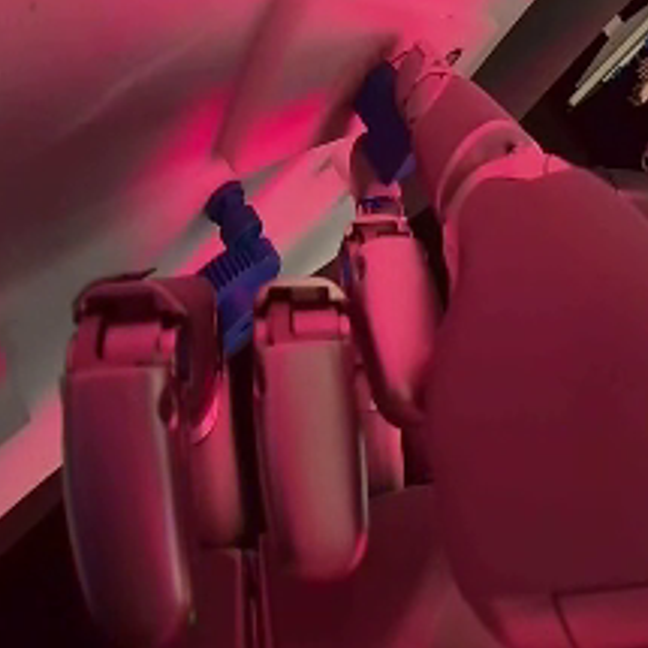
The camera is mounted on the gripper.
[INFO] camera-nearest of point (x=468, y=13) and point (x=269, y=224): Point (x=468, y=13)
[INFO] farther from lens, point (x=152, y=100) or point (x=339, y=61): Point (x=339, y=61)
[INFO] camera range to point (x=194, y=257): 6.1 inches
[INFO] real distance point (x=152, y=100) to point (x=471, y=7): 4.6 inches
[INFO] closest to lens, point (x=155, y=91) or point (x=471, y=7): Point (x=155, y=91)
